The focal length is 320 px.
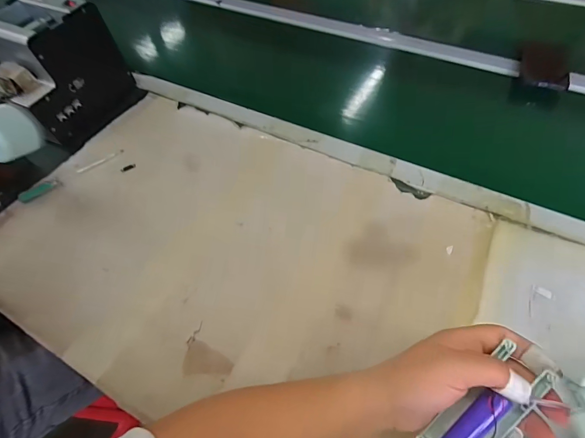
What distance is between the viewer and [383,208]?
1.401 feet

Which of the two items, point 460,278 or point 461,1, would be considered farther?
point 461,1

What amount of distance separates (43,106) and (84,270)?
9.61 inches

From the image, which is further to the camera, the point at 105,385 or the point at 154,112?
the point at 154,112

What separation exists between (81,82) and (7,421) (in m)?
0.543

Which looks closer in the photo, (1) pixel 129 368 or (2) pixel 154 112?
(1) pixel 129 368

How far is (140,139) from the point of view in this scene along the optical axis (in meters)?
0.543

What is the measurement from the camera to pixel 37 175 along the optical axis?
1.779 feet

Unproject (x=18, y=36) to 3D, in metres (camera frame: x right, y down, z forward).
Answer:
(-0.347, -0.230, 0.443)

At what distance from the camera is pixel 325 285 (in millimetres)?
368

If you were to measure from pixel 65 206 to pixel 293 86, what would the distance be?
3.193 ft

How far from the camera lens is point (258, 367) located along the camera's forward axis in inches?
12.91

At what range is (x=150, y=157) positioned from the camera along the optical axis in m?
0.528

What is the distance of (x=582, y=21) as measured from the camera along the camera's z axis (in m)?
0.787

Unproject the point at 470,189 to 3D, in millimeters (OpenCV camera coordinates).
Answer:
(250, -40, 439)

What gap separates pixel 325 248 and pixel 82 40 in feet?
1.562

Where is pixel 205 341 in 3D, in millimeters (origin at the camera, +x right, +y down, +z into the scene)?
(-95, 137, 353)

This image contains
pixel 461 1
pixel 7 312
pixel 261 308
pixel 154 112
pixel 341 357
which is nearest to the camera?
pixel 341 357

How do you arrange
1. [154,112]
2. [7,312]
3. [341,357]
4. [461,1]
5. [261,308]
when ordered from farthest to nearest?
1. [461,1]
2. [154,112]
3. [7,312]
4. [261,308]
5. [341,357]

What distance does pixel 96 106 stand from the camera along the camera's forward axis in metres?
0.571

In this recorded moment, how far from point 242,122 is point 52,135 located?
0.281 meters

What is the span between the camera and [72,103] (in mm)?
529

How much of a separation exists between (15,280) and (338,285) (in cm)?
42.0
